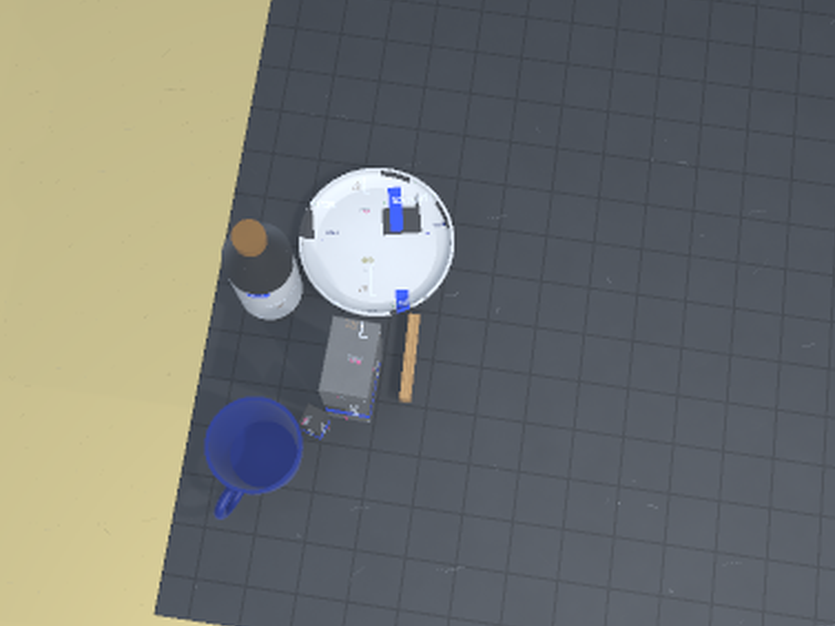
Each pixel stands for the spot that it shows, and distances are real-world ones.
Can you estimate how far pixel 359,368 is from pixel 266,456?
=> about 18.3 cm
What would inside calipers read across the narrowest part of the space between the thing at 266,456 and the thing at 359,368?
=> about 3.0 cm
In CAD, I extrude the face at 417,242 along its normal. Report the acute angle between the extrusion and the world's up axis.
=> about 0 degrees
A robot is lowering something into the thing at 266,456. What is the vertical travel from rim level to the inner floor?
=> about 7.9 cm
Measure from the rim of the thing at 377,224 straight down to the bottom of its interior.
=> about 1.4 cm
